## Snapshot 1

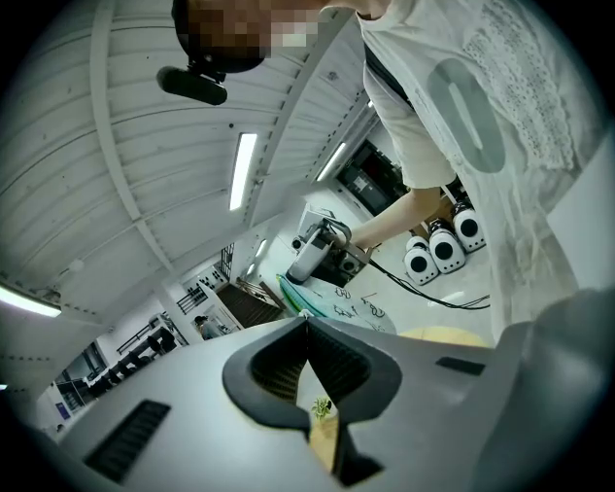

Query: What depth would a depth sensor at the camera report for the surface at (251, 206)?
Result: roughly 3.11 m
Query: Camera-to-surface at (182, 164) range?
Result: roughly 1.27 m
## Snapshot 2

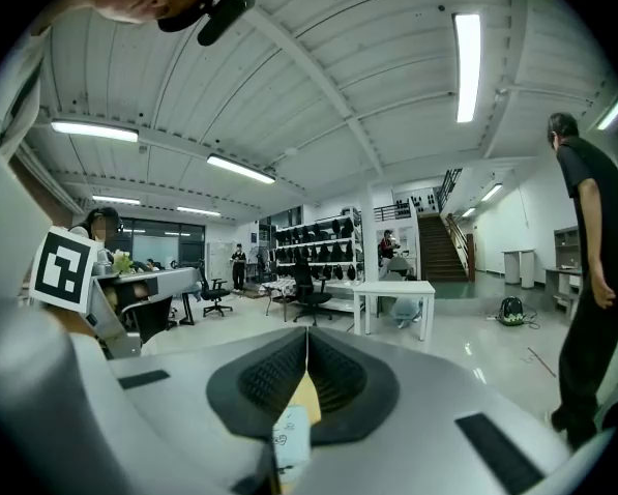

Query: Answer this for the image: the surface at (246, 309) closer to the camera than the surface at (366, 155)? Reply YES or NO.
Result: NO
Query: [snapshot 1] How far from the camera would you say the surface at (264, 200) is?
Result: roughly 3.47 m
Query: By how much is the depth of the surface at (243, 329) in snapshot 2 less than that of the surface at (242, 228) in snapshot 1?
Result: 1.21 m
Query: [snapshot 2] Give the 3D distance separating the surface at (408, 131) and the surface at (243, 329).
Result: roughly 4.06 m
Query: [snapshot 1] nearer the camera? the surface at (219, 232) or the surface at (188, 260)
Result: the surface at (188, 260)
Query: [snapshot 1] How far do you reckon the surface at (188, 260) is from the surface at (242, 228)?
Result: roughly 1.46 m
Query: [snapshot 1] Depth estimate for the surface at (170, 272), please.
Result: roughly 2.25 m
